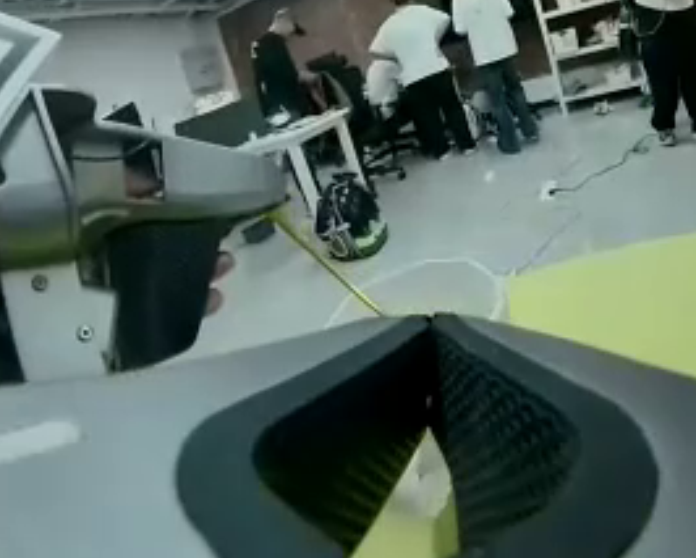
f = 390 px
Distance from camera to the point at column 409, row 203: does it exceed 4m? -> no
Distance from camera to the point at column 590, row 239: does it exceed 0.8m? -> yes
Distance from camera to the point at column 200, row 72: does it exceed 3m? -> yes
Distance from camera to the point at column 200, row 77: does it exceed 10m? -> no
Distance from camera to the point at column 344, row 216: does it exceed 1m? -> yes
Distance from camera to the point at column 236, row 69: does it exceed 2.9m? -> yes
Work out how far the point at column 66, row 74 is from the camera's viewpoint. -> Approximately 3.96m.
